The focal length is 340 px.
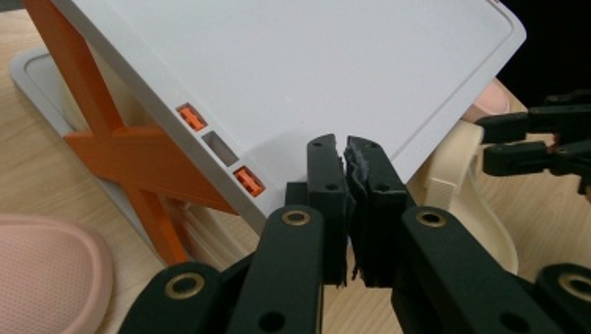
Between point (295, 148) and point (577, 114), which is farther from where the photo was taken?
point (577, 114)

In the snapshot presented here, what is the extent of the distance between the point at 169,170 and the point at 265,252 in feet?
0.288

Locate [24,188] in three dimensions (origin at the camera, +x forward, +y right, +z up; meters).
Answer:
(0.237, -0.183, -0.014)

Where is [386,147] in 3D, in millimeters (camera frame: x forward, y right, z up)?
(132, 36, 8)

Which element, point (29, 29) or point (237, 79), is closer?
point (237, 79)

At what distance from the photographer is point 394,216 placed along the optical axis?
78 mm

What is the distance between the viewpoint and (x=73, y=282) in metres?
0.196

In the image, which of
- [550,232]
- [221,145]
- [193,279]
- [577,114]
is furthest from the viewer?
[550,232]

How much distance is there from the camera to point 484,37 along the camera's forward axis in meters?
0.203

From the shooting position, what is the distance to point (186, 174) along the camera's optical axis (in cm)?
12.6

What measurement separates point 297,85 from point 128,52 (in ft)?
0.190

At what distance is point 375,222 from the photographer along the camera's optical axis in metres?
0.079

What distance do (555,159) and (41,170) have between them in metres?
0.356

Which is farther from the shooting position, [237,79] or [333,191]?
[237,79]

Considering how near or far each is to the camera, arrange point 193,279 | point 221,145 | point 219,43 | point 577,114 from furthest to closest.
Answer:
1. point 577,114
2. point 219,43
3. point 221,145
4. point 193,279

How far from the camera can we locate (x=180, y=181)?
134mm

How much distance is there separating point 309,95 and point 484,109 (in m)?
0.378

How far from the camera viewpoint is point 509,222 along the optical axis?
0.380 m

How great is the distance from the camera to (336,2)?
16.6 centimetres

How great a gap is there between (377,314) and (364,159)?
230 millimetres

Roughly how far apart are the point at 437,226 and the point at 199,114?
0.075m

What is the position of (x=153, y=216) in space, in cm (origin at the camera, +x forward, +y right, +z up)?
(18.8, -7.7, -2.7)

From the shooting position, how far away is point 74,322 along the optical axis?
0.622 feet
